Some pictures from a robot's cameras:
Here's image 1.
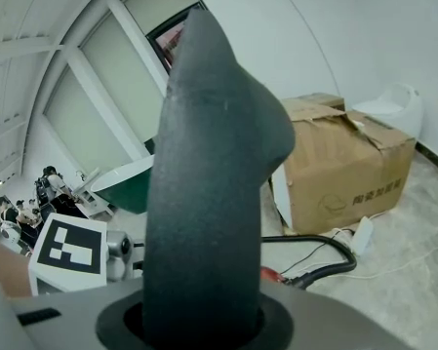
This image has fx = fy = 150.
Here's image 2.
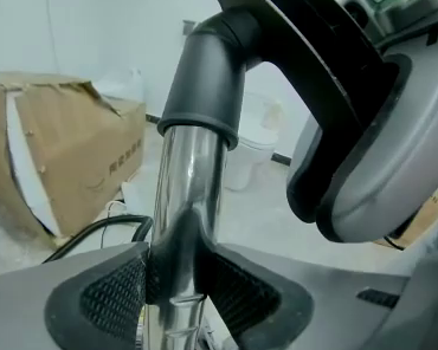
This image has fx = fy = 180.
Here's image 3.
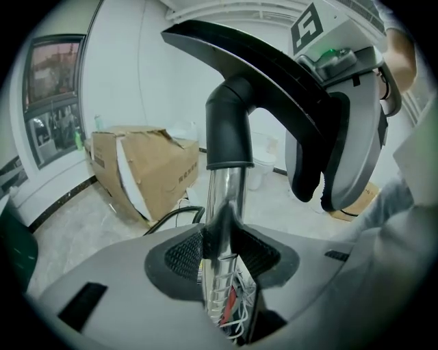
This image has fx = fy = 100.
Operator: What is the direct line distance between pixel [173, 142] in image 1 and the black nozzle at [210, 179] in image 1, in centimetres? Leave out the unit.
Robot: 2.0
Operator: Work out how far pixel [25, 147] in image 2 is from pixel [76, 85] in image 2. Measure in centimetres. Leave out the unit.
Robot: 27.3
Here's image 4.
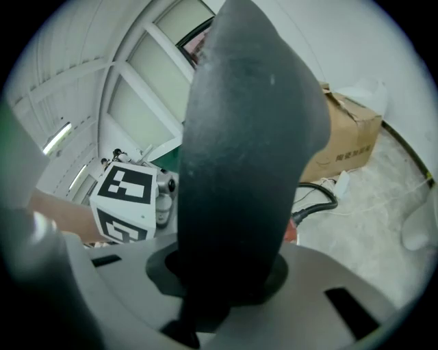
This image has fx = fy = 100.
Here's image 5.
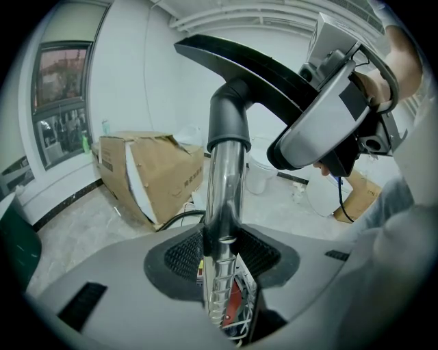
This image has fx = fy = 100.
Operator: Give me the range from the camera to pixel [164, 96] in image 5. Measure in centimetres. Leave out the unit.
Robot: 135.1
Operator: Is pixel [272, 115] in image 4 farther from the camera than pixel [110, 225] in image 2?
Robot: no
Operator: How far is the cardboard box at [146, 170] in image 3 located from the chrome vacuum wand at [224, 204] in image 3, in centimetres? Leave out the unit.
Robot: 55.4
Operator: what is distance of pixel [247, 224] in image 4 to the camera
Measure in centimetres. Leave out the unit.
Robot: 4.9
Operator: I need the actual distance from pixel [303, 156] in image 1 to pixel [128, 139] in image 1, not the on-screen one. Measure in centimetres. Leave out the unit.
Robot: 210.0
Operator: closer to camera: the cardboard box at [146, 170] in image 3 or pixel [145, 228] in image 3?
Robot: cardboard box at [146, 170] in image 3
